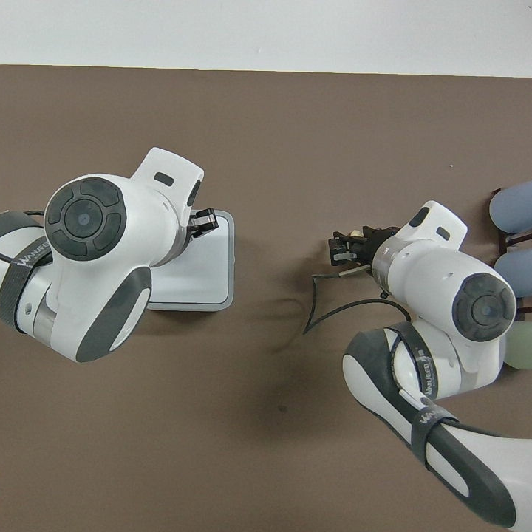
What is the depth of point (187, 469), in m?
0.83
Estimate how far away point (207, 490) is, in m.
0.82
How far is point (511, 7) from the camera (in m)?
0.96
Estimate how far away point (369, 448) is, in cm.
84.5
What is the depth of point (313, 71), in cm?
93.4
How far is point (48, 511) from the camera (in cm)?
82.0
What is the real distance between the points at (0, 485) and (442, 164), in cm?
94.1
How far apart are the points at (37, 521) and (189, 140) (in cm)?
69.2
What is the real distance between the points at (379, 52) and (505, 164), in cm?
30.6
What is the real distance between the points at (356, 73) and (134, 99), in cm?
41.4
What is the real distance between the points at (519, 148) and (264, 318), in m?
0.56
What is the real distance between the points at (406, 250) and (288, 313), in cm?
28.2
